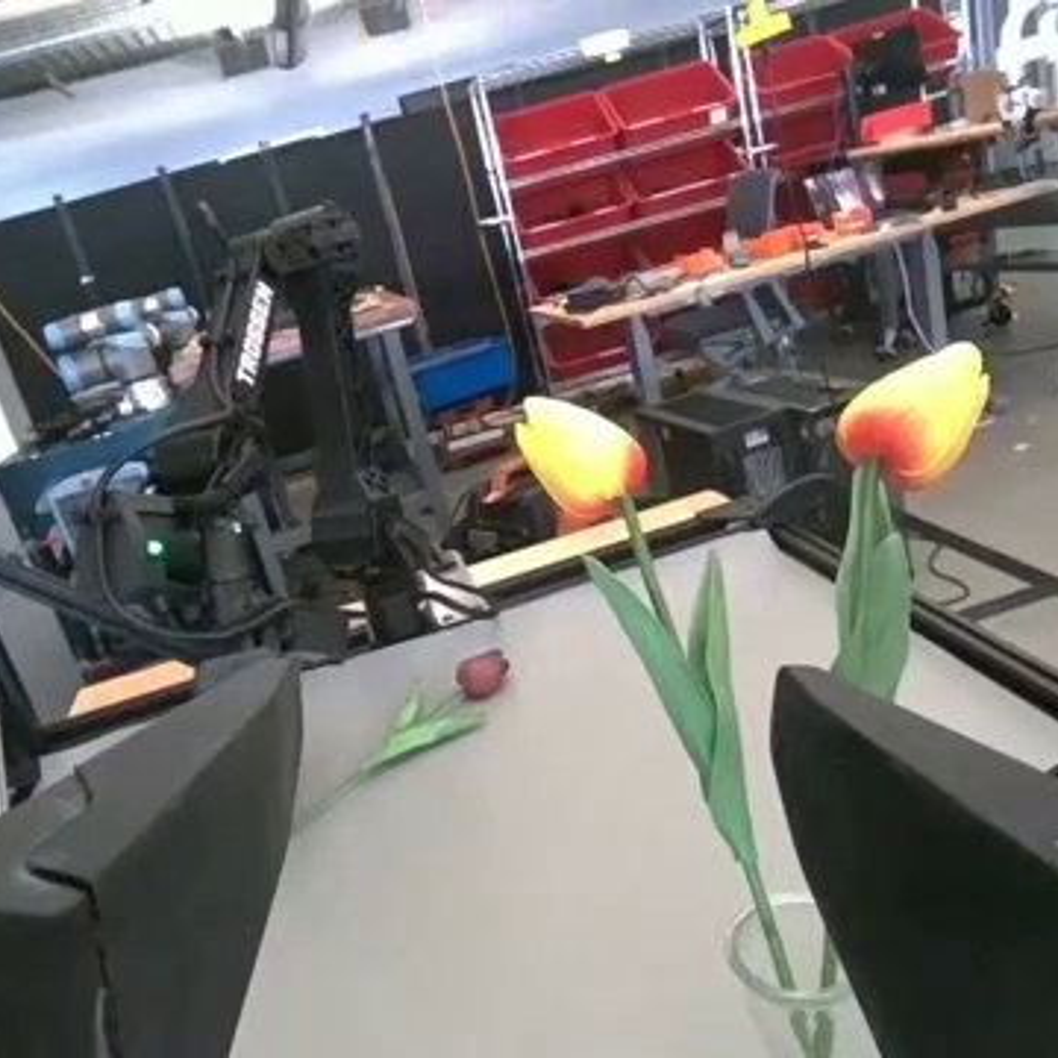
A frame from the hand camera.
Question: Please estimate how far the broad green leaf near (677, 680) lies from the yellow tulip near (906, 427). Report lengths in centimetres. Leave out the unit.
Answer: 10.3

Question: Hey, how wide's the yellow tulip near (906, 427), in centimetres? Leave out the unit.
Answer: 4.3

Question: What's the camera depth reading for the broad green leaf near (677, 680), in centimetres? Leave out the unit.
Answer: 30.6

Question: Compute the depth of the yellow tulip near (906, 427) in camera coordinates. Report lengths in centimetres. Leave out the unit.
Answer: 26.1

